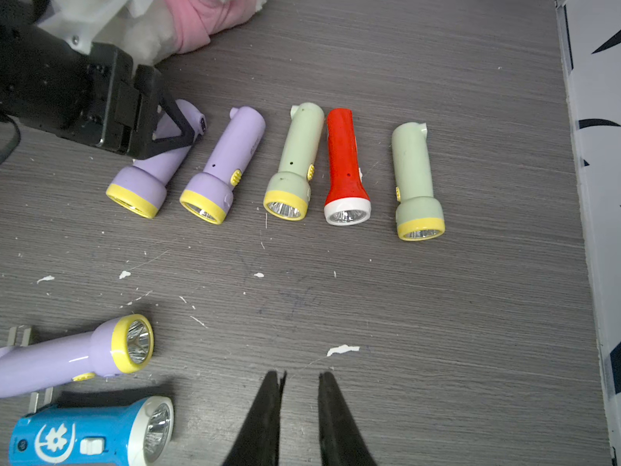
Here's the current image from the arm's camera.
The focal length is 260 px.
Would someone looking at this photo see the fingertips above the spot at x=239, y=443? yes
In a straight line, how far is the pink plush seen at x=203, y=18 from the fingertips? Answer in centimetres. 33.2
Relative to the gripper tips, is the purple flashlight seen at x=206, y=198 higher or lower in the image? higher
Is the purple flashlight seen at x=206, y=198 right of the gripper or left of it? left
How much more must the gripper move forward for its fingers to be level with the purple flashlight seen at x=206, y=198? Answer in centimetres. 16.9
